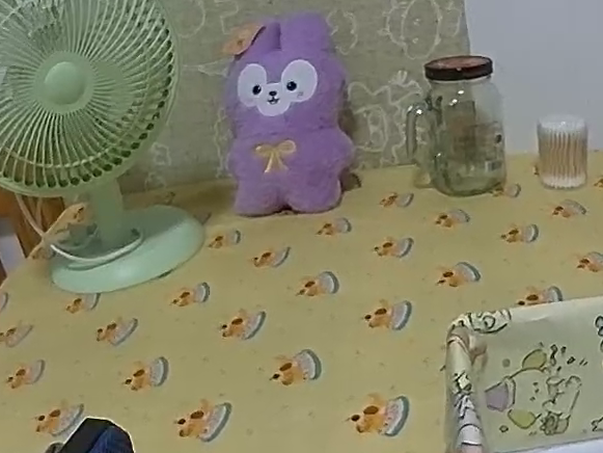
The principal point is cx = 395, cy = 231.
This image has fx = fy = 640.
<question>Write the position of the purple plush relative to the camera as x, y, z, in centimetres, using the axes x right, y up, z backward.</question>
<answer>(-11.4, 16.7, -66.2)</answer>
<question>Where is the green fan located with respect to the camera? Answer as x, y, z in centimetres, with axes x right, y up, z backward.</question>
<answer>(-26.3, 14.3, -44.5)</answer>
